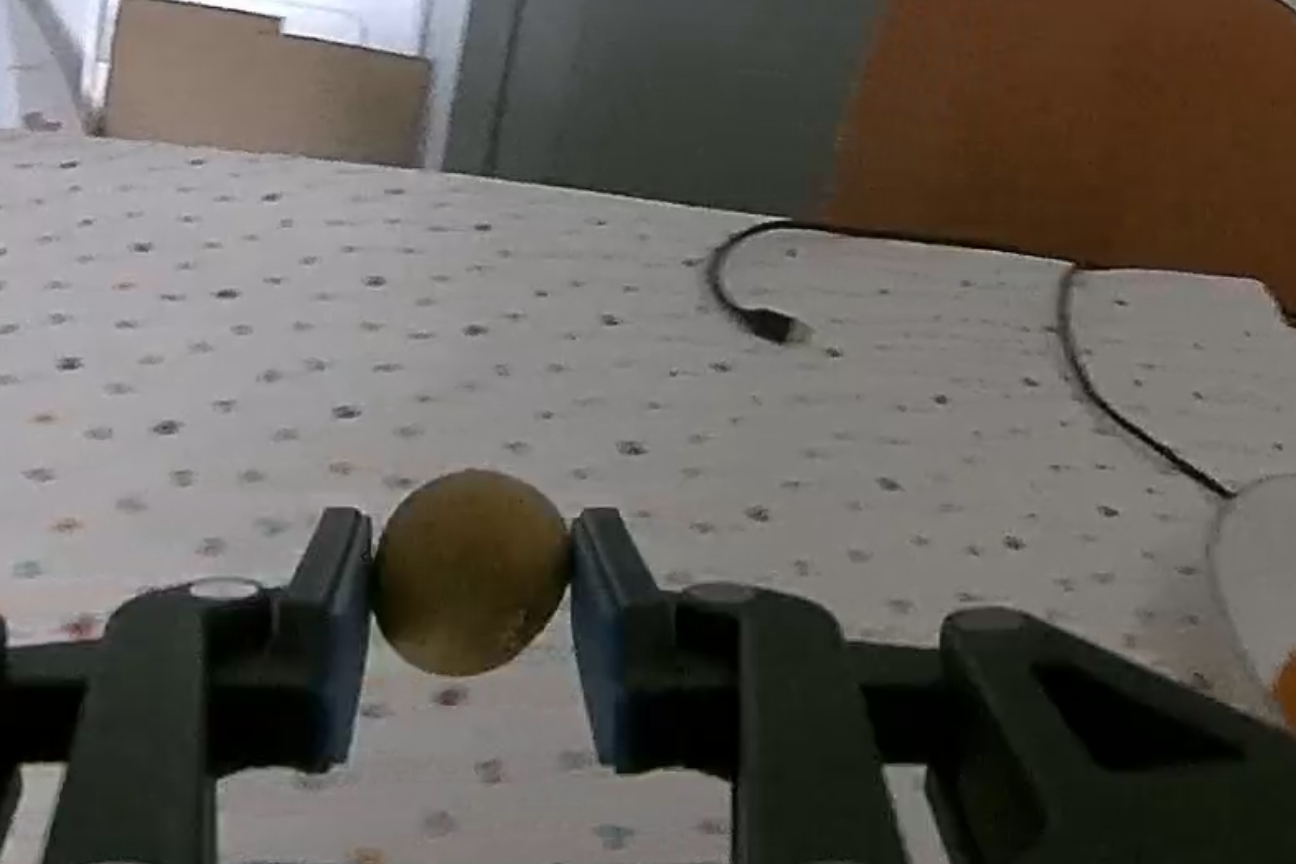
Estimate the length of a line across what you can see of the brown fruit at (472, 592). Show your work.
True size ≈ 2.5 cm
Edges: (472, 472), (472, 675)
Apparent size = 675 − 472 = 203 px
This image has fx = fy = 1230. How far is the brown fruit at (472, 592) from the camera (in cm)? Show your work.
Depth = focal length × true size ÷ apparent size = 1230 × 2.5 ÷ 203 = 15.1 cm
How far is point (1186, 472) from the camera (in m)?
0.41
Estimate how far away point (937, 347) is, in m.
0.48
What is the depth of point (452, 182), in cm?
55.3
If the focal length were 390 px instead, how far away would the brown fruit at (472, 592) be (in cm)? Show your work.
Depth = focal length × true size ÷ apparent size = 390 × 2.5 ÷ 203 = 4.8 cm
